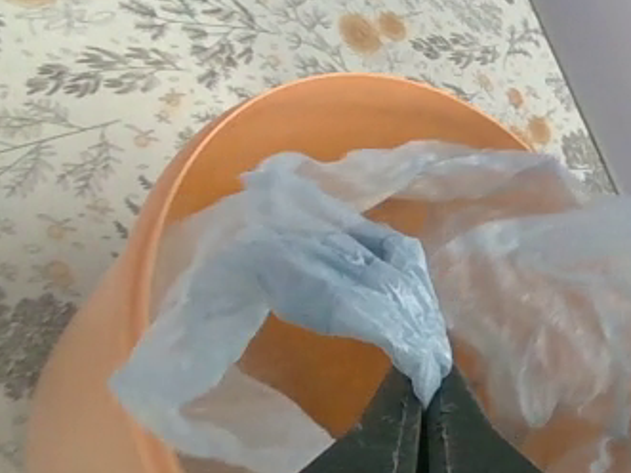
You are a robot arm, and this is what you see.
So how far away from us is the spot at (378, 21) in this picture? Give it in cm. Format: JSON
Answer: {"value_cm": 71.8}
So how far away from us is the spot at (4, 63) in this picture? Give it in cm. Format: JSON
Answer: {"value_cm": 53.9}
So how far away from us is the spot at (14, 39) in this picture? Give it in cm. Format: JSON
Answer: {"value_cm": 54.8}
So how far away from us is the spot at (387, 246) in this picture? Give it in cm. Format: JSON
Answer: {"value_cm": 15.1}
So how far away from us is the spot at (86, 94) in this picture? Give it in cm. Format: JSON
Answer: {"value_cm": 55.8}
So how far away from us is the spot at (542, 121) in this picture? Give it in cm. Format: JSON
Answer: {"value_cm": 78.4}
